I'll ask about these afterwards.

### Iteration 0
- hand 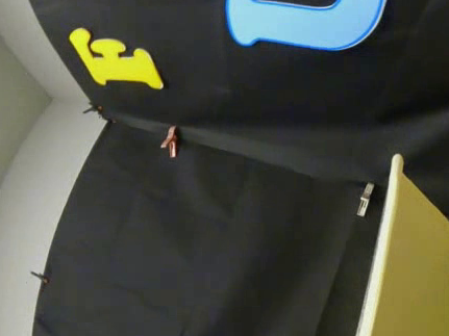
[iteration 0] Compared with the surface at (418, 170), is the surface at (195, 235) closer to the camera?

no

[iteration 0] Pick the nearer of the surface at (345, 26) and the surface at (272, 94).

surface at (345, 26)


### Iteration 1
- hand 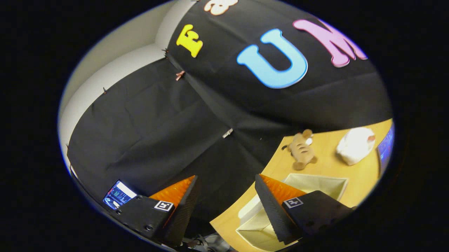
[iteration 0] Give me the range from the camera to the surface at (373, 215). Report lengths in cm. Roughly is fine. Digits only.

99

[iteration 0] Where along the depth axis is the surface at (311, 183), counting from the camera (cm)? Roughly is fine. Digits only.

112

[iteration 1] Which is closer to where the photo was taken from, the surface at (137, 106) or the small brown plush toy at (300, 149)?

small brown plush toy at (300, 149)

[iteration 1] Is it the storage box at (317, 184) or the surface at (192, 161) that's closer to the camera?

storage box at (317, 184)

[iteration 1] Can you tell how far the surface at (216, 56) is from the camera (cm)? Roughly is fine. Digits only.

63

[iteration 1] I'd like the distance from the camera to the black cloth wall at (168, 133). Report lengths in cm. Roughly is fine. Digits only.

84

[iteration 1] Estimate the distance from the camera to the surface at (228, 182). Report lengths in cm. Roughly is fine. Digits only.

83

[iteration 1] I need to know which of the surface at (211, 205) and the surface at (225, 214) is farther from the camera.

surface at (211, 205)

